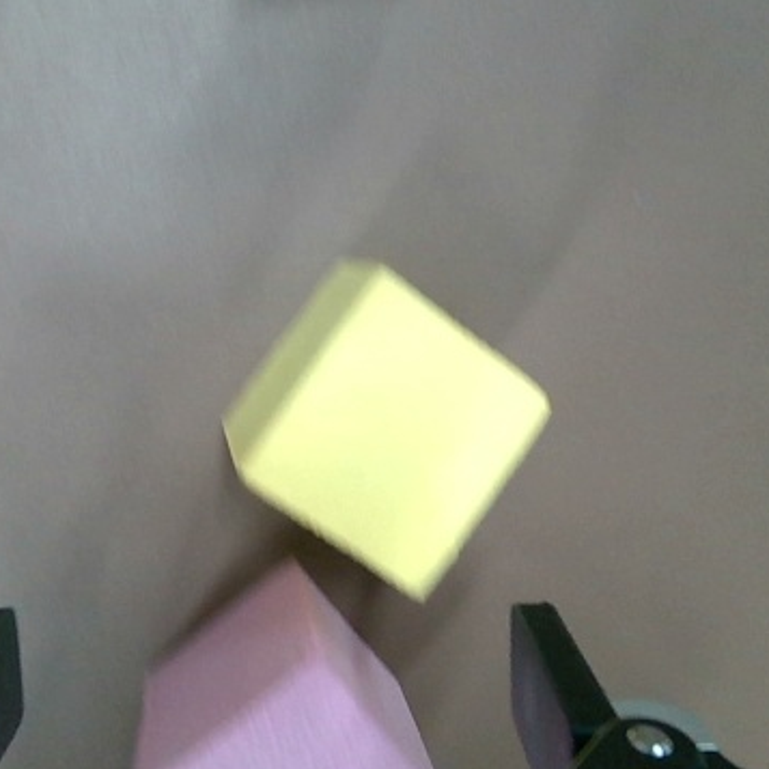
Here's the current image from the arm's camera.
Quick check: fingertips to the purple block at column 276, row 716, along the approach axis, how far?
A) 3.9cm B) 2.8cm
A) 3.9cm
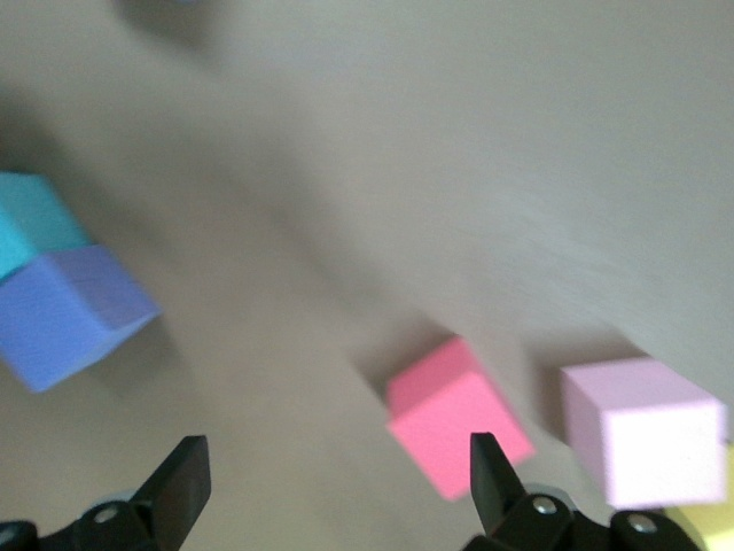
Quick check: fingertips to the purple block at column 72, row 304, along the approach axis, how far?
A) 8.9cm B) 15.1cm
A) 8.9cm
